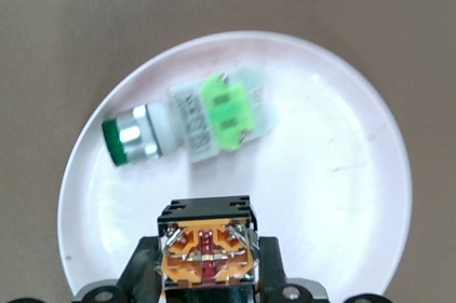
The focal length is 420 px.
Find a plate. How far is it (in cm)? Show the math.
Position in the image: (326, 178)
Endpoints: (69, 157), (408, 174)
Size in the image = sqrt((408 - 69)**2 + (174 - 157)**2) = 339 px
Real size ~ 17.9 cm
Depth = focal length * real size / size in the image = 420 * 17.9 / 339 = 22.2 cm
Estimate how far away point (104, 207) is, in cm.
21.2
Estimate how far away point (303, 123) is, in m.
0.232
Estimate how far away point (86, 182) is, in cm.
20.5
